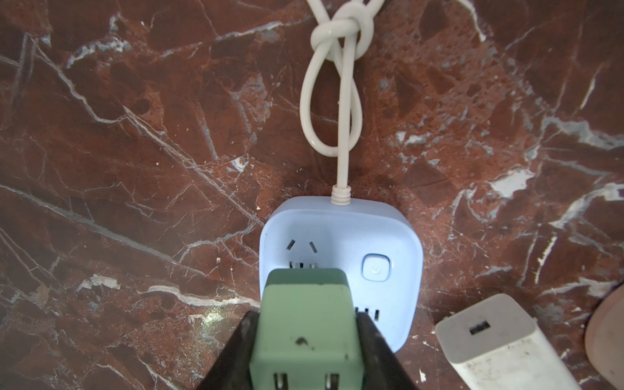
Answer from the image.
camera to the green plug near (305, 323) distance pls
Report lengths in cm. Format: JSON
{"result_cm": 8}
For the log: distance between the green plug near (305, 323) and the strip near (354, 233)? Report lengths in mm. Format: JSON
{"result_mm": 56}
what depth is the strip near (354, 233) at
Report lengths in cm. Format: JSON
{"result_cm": 13}
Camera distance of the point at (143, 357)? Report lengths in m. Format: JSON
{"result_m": 0.23}
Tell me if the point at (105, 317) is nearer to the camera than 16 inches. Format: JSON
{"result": true}
